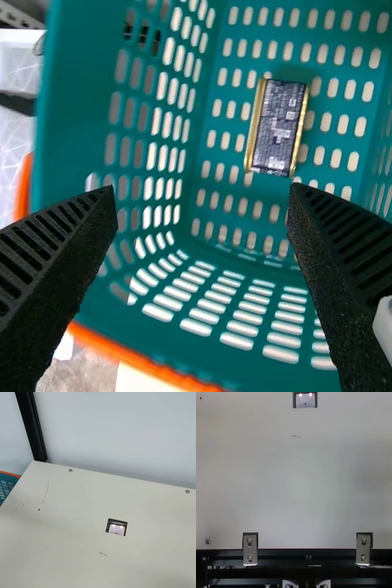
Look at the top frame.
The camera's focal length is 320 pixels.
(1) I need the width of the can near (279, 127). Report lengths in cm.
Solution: 5.1 centimetres
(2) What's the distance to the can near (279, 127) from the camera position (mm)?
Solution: 314 millimetres
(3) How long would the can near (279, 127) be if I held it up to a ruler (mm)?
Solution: 92 millimetres
